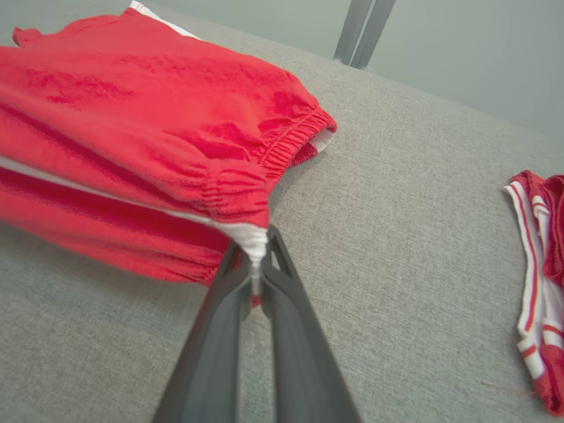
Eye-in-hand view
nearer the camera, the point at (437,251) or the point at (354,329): point at (354,329)
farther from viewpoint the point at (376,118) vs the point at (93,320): point at (376,118)
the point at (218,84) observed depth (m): 0.208
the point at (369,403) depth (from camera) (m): 0.153
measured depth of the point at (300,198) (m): 0.210
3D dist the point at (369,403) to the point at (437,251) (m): 0.111
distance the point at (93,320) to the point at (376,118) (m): 0.284
